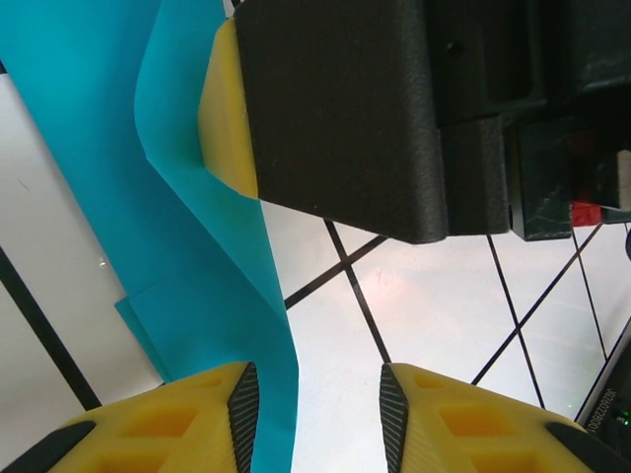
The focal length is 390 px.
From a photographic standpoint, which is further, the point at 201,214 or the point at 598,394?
the point at 598,394

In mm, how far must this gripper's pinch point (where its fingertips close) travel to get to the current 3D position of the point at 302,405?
62

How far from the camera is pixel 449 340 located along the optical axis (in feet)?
0.654

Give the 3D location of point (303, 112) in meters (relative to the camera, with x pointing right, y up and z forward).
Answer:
(-0.002, 0.023, 0.071)

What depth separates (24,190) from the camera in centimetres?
10.2

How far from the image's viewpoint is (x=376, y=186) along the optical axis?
0.068 metres

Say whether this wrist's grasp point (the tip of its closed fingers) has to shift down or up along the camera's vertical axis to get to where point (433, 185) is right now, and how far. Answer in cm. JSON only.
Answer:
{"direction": "up", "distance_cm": 4.3}

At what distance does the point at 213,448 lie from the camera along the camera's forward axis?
2.38 inches

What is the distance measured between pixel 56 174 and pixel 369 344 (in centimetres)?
13.0

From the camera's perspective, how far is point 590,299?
0.300 meters

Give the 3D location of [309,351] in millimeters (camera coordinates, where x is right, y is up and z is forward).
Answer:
(-2, -44, 151)

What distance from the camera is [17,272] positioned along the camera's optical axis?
10.1 centimetres

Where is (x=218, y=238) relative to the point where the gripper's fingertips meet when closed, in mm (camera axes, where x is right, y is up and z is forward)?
(-32, 34, 33)

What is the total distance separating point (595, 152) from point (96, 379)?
0.131m

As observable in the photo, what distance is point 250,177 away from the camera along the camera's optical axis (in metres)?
0.078

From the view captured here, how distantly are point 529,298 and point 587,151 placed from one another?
0.680ft

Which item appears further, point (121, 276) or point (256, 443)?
point (256, 443)

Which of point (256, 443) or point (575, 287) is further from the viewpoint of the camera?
point (575, 287)

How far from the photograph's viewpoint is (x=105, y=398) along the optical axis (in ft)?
0.365

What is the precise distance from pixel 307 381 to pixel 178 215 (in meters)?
0.079

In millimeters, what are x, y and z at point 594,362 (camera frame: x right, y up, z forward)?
(216, -95, 298)

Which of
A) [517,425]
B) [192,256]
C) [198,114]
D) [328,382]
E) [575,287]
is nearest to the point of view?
[517,425]

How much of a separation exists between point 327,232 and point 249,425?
0.086m

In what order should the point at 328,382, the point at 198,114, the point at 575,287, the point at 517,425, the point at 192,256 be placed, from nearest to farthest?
the point at 517,425 < the point at 198,114 < the point at 192,256 < the point at 328,382 < the point at 575,287

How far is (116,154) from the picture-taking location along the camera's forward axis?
0.376 feet

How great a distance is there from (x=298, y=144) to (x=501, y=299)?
19.9 cm

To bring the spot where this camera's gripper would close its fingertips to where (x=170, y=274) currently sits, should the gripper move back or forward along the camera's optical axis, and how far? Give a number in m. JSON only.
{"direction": "forward", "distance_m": 0.028}
